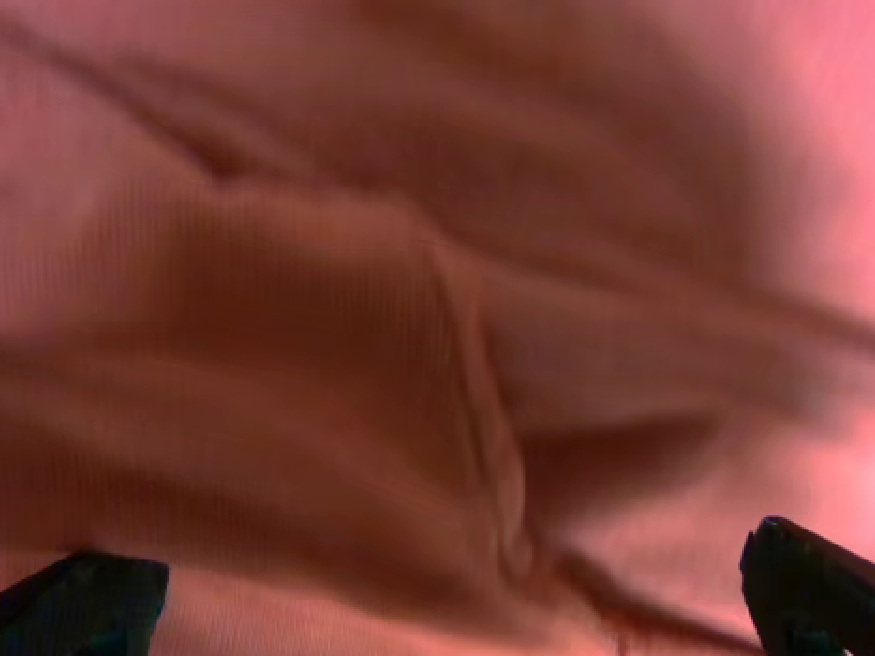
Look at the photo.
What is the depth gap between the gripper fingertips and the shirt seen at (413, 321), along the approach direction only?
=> 2.2 cm
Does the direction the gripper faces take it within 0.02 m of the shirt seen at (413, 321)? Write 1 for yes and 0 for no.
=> 0
